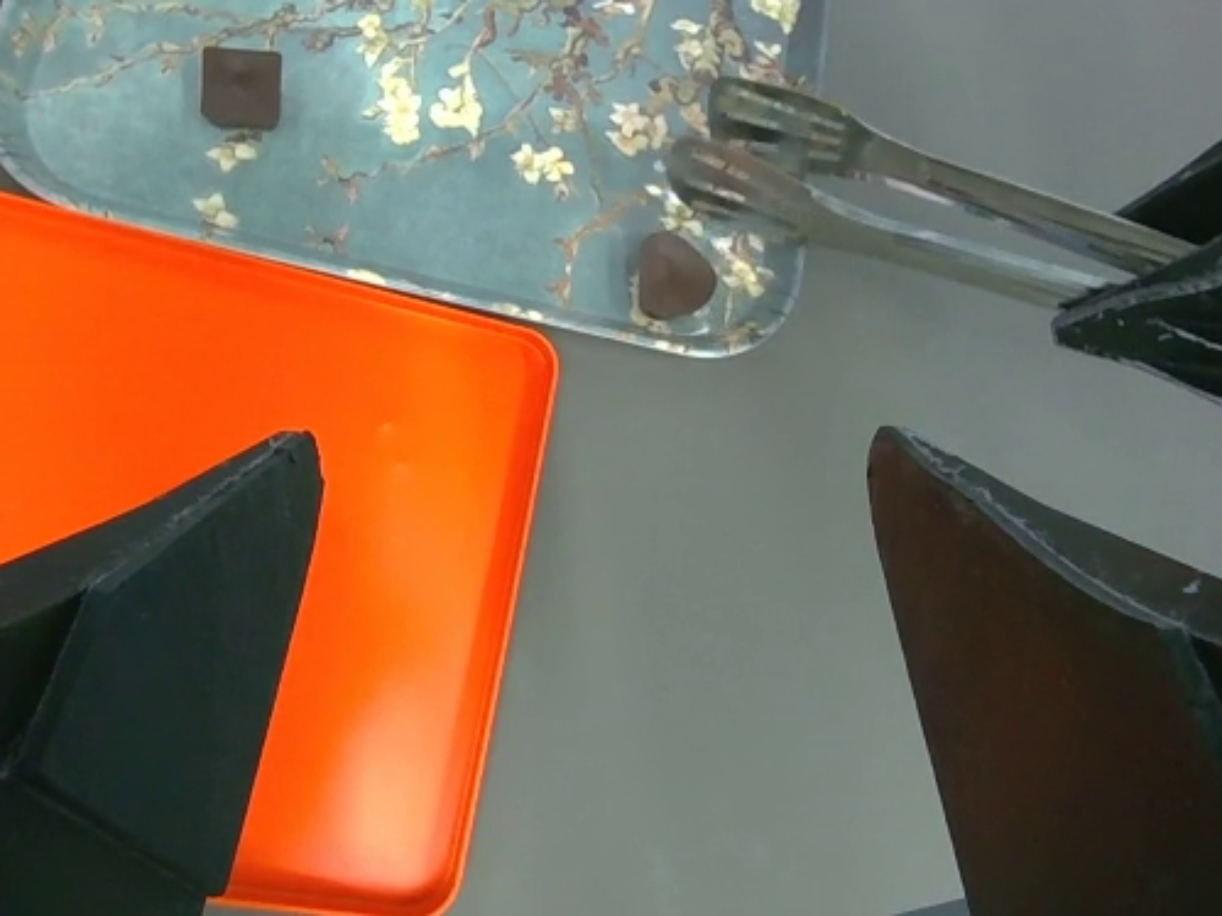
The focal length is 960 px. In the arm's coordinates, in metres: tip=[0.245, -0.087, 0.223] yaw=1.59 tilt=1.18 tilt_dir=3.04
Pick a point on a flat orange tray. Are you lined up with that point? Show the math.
Flat orange tray: pixel (160, 378)
Where the gripper would land if it went straight down: (434, 545)
Gap right in the picture ≈ -0.097 m
Gap up in the picture ≈ 0.053 m
Picture right, in the arm's axes = (cos(yaw), sin(yaw)) = (cos(1.59), sin(1.59)) = (-0.019, 1.000)
Picture up, in the arm's axes = (-sin(yaw), cos(yaw)) = (-1.000, -0.019)
Move = gap right · picture right + gap up · picture up = -0.097 · (-0.019, 1.000) + 0.053 · (-1.000, -0.019) = (-0.051, -0.098) m
Target = tip + move = (0.245, -0.087) + (-0.051, -0.098) = (0.194, -0.185) m
Distance to move = √((-0.051)² + (-0.098)²) = 0.110 m
Lined up (within 0.02 m)? 0.110 ≥ 0.02, so no
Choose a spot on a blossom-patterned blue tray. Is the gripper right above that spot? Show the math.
Blossom-patterned blue tray: pixel (527, 13)
Where the gripper would land if it went straight down: (434, 545)
Gap right in the picture ≈ 0.025 m
Gap up in the picture ≈ 0.214 m
Picture right, in the arm's axes = (cos(yaw), sin(yaw)) = (cos(1.59), sin(1.59)) = (-0.019, 1.000)
Picture up, in the arm's axes = (-sin(yaw), cos(yaw)) = (-1.000, -0.019)
Move = gap right · picture right + gap up · picture up = 0.025 · (-0.019, 1.000) + 0.214 · (-1.000, -0.019) = (-0.214, 0.021) m
Target = tip + move = (0.245, -0.087) + (-0.214, 0.021) = (0.031, -0.066) m
Distance to move = √((-0.214)² + 0.021²) = 0.215 m
Lined up (within 0.02 m)? 0.215 ≥ 0.02, so no
